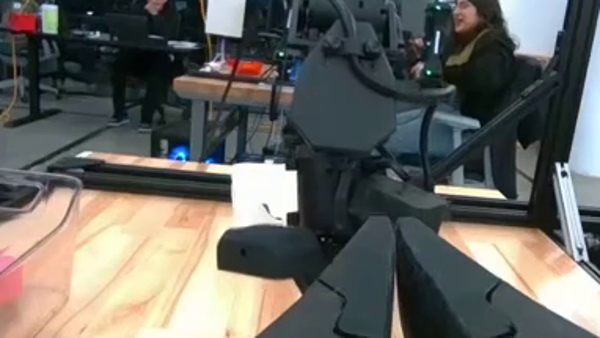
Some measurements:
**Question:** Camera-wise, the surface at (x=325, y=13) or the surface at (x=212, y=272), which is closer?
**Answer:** the surface at (x=325, y=13)

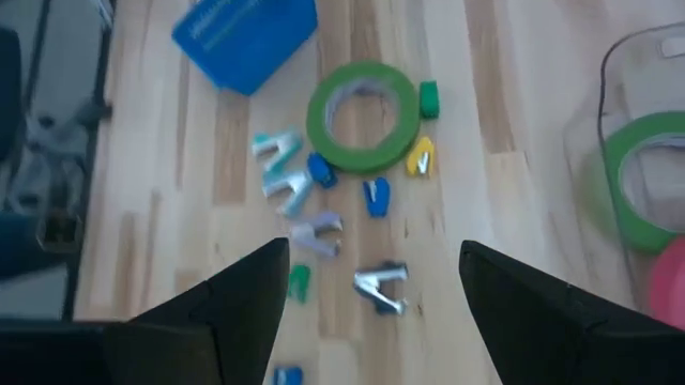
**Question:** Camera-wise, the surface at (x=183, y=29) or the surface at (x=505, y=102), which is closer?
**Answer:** the surface at (x=505, y=102)

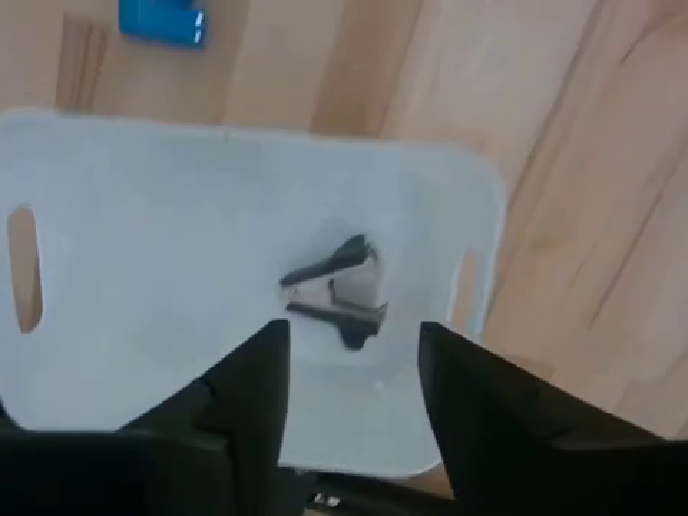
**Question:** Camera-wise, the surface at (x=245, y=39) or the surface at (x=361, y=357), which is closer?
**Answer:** the surface at (x=245, y=39)

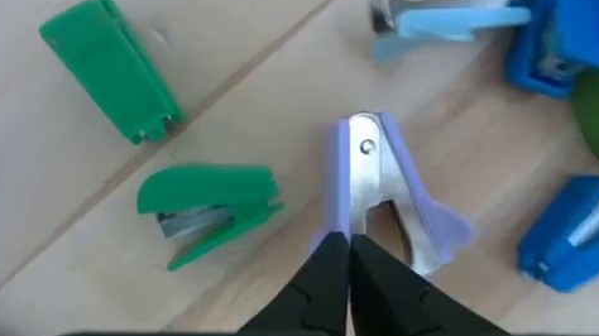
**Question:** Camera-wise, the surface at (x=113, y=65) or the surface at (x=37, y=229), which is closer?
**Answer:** the surface at (x=113, y=65)

